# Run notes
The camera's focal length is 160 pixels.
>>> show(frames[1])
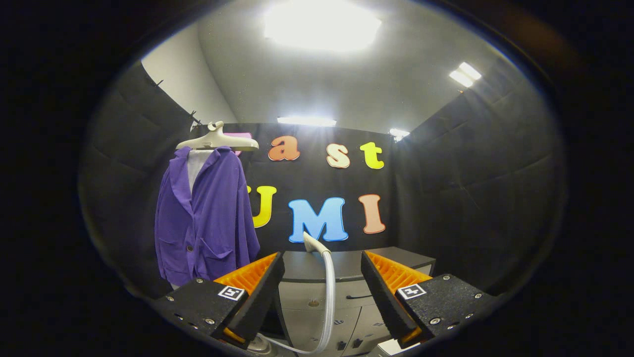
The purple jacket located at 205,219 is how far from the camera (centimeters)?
37.2cm
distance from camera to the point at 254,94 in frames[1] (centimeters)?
238.5cm
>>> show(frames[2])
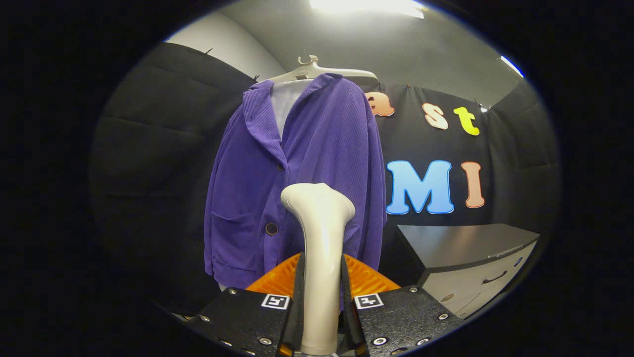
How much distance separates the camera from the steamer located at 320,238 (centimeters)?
13.8cm
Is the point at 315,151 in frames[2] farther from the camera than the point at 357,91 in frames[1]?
no
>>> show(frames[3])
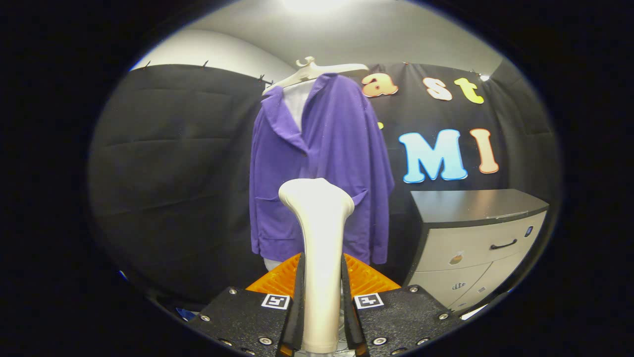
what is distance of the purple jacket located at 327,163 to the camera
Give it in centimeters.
34.3cm
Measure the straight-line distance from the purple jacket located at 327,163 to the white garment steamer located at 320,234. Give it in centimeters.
23.1cm
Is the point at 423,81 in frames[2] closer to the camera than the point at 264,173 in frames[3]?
no
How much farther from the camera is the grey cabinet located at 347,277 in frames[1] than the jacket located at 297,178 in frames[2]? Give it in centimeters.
12.3cm
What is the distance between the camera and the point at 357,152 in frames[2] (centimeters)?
26.3cm
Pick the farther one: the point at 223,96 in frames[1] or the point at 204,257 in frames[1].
the point at 223,96 in frames[1]
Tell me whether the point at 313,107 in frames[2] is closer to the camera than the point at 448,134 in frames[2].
yes
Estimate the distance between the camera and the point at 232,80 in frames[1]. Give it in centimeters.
189.0cm
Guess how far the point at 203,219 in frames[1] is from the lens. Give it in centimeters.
36.8cm
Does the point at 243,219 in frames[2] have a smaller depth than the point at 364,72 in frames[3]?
yes
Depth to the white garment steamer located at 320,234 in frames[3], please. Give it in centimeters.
13.6cm
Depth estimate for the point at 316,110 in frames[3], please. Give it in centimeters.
35.6cm
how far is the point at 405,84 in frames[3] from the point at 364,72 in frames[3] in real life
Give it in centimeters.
67.3cm
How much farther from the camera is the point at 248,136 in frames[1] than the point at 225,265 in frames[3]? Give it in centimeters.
34.8cm
